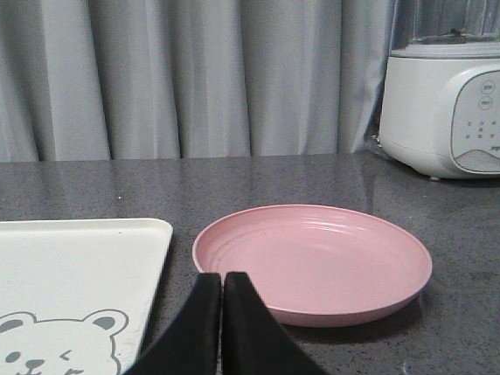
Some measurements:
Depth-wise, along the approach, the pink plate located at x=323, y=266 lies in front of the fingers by 23.9 centimetres.
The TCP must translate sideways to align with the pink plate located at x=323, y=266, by 9.3 centimetres to the right.
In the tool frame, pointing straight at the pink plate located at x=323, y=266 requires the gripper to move down.
